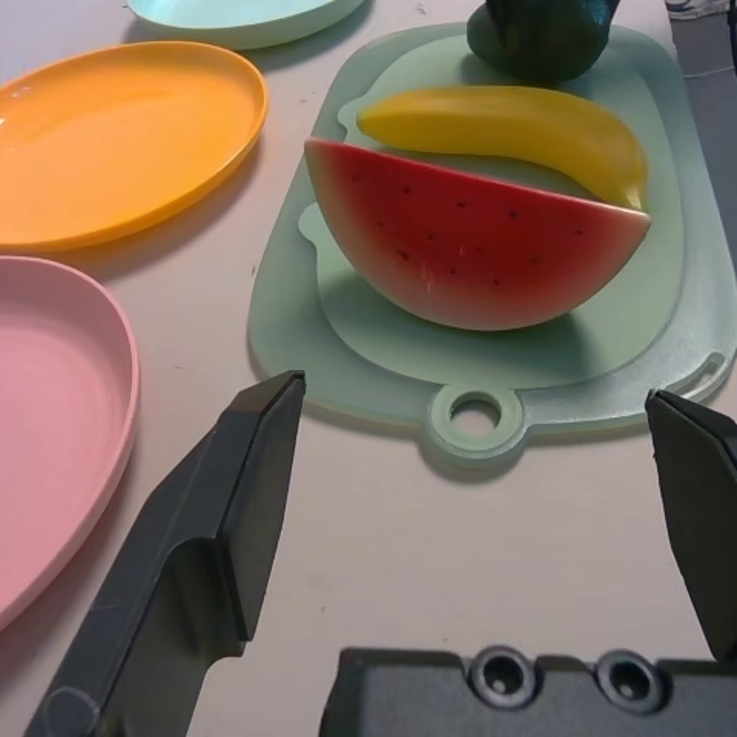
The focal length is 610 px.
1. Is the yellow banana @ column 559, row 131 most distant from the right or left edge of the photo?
Left
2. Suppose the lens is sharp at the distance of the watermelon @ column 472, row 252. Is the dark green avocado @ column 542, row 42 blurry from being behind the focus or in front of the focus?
Behind the focus
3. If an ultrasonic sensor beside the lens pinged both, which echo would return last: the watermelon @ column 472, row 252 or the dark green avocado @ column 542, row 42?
The dark green avocado
